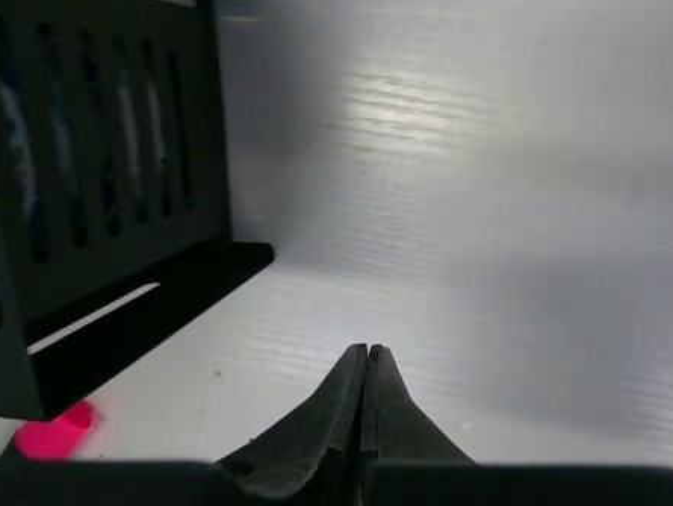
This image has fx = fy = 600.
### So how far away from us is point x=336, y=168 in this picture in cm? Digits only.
22.5

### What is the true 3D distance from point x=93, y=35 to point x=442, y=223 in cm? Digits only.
12.7

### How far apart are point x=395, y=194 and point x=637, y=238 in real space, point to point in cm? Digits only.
8.8

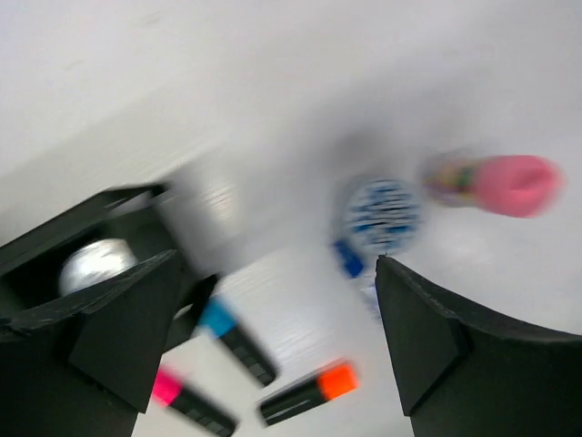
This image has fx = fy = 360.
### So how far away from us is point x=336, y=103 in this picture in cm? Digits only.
33.5

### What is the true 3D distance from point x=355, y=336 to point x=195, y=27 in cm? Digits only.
33.4

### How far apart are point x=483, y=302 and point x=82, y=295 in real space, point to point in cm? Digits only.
38.2

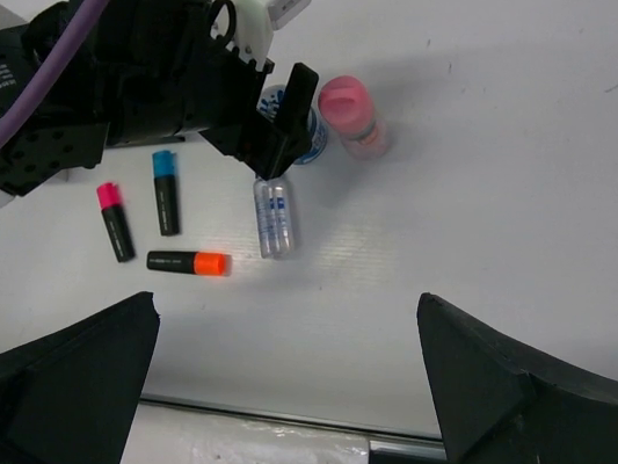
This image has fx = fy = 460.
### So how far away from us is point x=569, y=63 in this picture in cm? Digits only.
43.5

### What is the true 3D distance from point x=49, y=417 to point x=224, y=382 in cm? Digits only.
45.3

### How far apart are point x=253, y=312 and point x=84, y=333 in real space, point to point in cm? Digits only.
41.6

